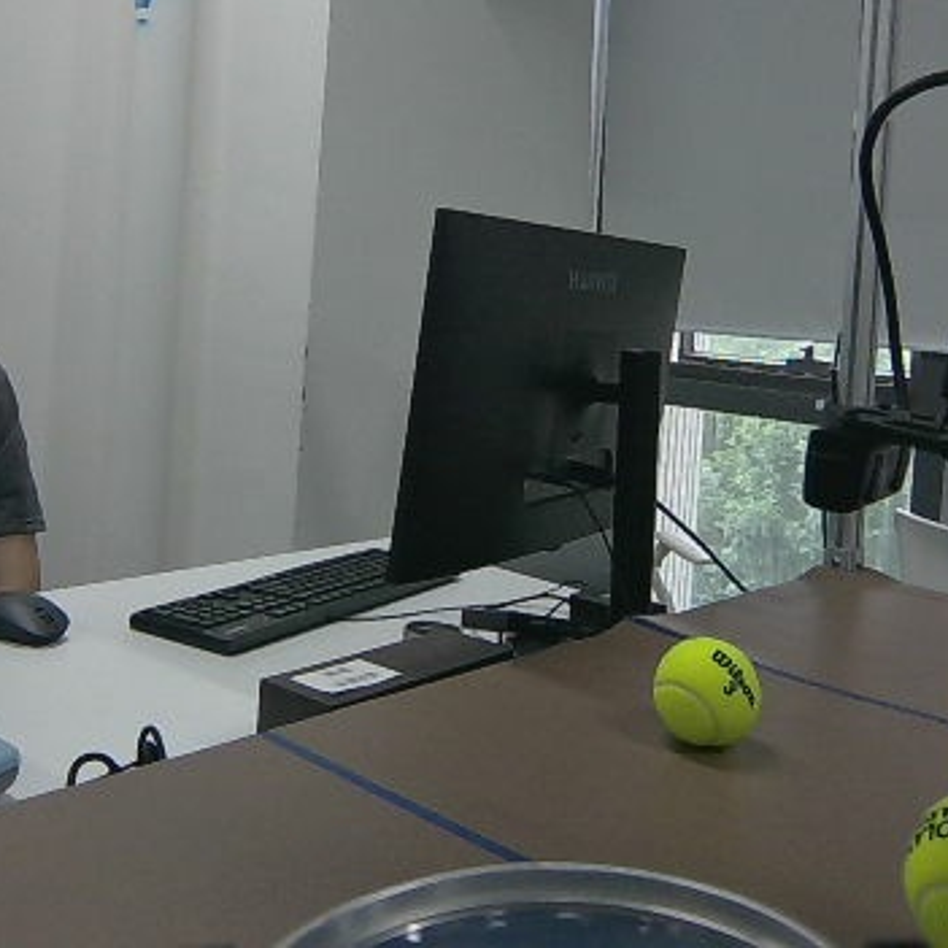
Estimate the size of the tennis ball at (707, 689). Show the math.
Real size ~ 6.7 cm
Endpoints: (707, 638), (707, 746)
Size in the image = 746 - 638 = 108 px
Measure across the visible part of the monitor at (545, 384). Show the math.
Real size ~ 31.5 cm
Endpoints: (522, 556), (566, 229)
Size in the image = sqrt((566 - 522)**2 + (556 - 229)**2) = 330 px
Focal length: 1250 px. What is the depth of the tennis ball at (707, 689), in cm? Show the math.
Depth = focal length * real size / size in the image = 1250 * 6.7 / 108 = 77.5 cm
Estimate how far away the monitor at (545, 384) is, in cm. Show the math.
Depth = focal length * real size / size in the image = 1250 * 31.5 / 330 = 119.3 cm
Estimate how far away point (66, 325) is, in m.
2.570
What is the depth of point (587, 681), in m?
0.926
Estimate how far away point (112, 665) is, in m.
1.182
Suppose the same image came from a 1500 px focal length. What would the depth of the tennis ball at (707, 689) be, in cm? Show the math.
Depth = focal length * real size / size in the image = 1500 * 6.7 / 108 = 93.1 cm
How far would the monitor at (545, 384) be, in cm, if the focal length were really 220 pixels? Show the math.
Depth = focal length * real size / size in the image = 220 * 31.5 / 330 = 21.0 cm
